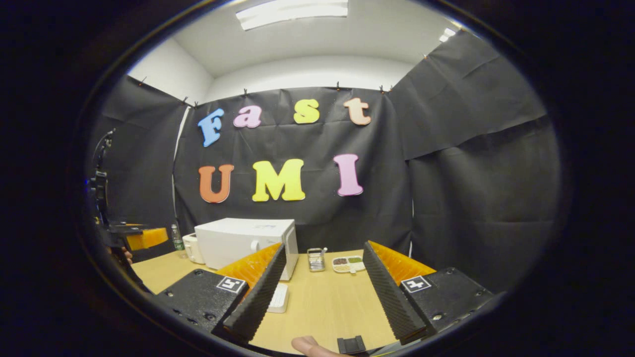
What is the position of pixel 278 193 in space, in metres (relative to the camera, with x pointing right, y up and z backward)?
(-0.265, -0.082, -0.977)

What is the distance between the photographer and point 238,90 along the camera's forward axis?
1029 millimetres

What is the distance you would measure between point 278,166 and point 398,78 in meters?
1.51

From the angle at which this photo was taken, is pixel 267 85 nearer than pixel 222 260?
No

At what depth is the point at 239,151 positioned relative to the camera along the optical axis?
0.98m

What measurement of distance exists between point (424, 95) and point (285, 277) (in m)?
1.29

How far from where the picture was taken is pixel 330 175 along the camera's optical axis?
0.99 m

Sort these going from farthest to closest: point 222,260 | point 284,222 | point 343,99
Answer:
point 343,99 > point 284,222 > point 222,260

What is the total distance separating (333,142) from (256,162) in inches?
21.29

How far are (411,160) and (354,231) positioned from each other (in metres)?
0.65

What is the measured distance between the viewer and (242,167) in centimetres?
97.9

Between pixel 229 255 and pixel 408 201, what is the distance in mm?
1060

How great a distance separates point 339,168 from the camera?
99.4 cm

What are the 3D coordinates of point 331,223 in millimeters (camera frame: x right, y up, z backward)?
(75, -295, -953)

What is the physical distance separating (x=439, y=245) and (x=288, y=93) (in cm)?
155.7

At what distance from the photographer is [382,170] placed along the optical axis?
975 millimetres

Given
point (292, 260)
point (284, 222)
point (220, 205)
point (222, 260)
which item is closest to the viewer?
point (222, 260)

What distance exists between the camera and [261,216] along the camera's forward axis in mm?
950

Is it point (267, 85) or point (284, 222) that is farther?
point (267, 85)

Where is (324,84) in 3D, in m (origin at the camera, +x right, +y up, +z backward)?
(0.039, 0.946, -1.107)

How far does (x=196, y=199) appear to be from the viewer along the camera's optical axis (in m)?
0.87

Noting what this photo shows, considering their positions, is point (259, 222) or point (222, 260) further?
point (259, 222)

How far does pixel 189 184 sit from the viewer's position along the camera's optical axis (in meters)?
0.87
